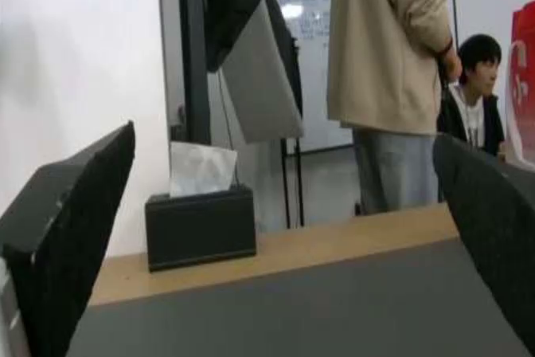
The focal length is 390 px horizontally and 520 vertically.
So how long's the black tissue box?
19.4 cm
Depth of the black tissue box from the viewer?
70.6 cm
